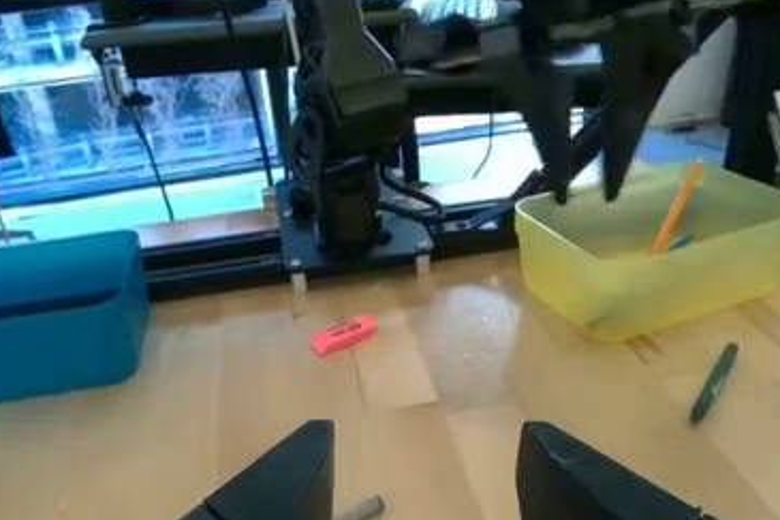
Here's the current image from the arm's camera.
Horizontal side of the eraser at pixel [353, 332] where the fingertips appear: right
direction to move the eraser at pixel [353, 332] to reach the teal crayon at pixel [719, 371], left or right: right
